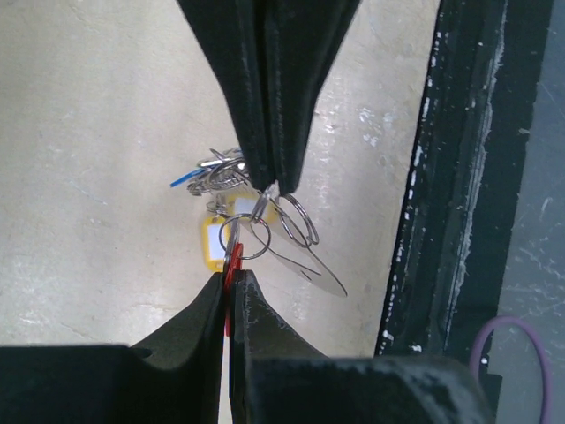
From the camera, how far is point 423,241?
0.362 m

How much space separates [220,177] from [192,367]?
0.260m

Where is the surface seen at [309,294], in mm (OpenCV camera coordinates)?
(23, 73, 338)

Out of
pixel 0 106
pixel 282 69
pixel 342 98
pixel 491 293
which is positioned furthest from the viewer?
pixel 491 293

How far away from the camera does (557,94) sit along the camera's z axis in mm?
392

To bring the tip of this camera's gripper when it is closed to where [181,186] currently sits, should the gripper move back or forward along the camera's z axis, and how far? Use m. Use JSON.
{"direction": "forward", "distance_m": 0.165}

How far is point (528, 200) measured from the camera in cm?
38.3

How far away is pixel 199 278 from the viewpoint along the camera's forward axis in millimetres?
315

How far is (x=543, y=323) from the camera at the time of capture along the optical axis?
387 millimetres

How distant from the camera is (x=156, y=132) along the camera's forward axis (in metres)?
0.307

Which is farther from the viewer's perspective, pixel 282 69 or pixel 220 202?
pixel 220 202

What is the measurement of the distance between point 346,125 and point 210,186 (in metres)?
0.135

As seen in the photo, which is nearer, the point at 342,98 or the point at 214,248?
the point at 214,248

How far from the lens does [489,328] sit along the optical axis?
0.366 meters

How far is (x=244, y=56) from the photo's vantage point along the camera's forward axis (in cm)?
7.8

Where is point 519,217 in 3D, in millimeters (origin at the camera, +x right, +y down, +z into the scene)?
(228, 6, 381)

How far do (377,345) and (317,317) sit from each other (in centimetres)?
6.5

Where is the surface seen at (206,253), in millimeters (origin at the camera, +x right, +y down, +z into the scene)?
(-65, 34, 316)

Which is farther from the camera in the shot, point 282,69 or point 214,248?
point 214,248

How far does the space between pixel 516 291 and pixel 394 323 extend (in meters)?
0.129

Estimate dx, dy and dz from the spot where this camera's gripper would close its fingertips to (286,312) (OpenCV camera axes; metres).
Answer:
(0.022, 0.062, 0.186)

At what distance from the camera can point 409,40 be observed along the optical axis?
1.193 feet

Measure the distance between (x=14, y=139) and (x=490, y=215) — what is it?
422 mm

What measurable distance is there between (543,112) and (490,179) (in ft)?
0.291

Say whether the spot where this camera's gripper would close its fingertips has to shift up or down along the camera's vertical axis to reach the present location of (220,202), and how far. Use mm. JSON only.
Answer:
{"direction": "up", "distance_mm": 33}

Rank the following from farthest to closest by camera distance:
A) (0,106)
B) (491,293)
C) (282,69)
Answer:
(491,293) → (0,106) → (282,69)

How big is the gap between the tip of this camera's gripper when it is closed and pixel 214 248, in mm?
171
